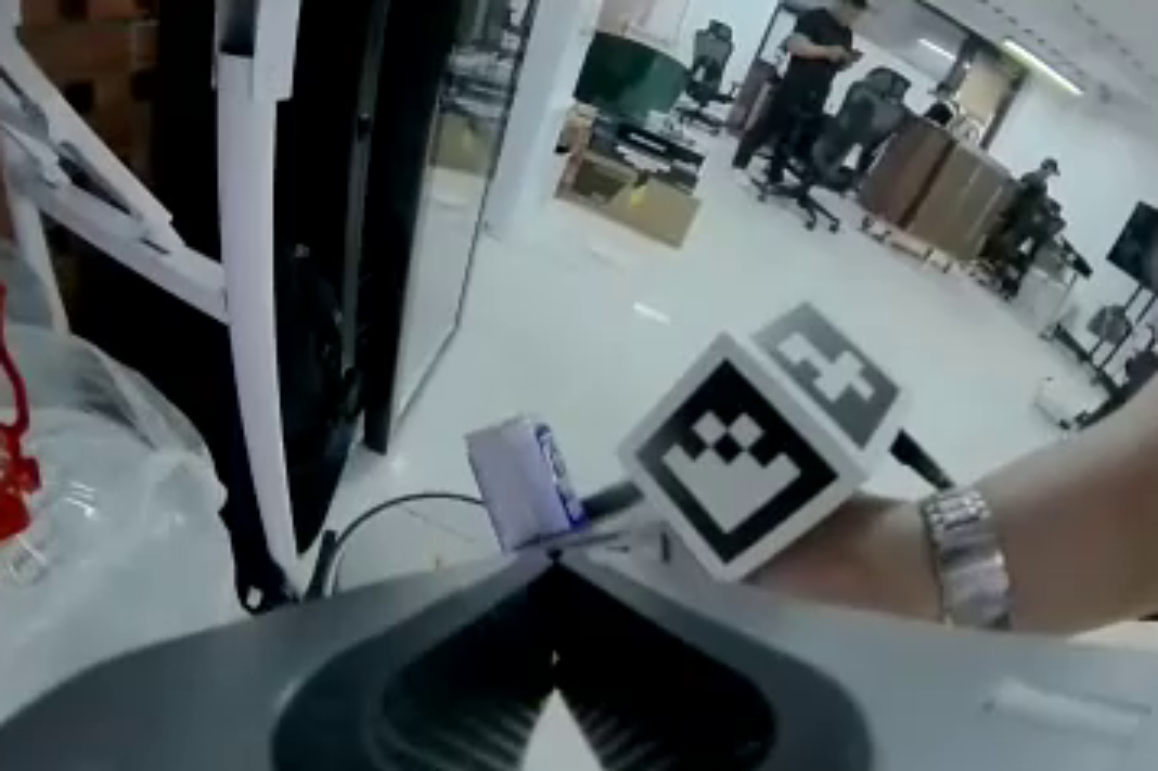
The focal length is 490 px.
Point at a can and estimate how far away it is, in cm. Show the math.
Pixel: (522, 479)
Opposite edges: (484, 496), (563, 466)
Size in pixels = √((563 - 484)² + (496 - 466)²) = 85 px
Real size ≈ 4.7 cm
Depth = focal length × real size / size in pixels = 490 × 4.7 / 85 = 27.1 cm
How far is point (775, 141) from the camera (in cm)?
319.1
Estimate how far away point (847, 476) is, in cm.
12.6
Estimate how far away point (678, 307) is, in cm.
159.2
